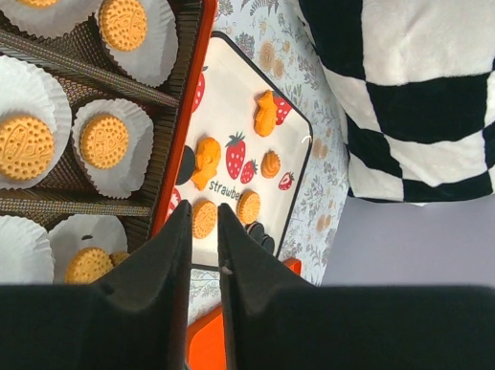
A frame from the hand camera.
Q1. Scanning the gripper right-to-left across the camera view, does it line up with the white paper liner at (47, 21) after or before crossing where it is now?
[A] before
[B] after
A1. [B]

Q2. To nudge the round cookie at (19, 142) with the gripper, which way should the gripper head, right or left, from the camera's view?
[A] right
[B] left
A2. [B]

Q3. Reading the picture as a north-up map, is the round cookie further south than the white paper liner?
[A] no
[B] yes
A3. [B]

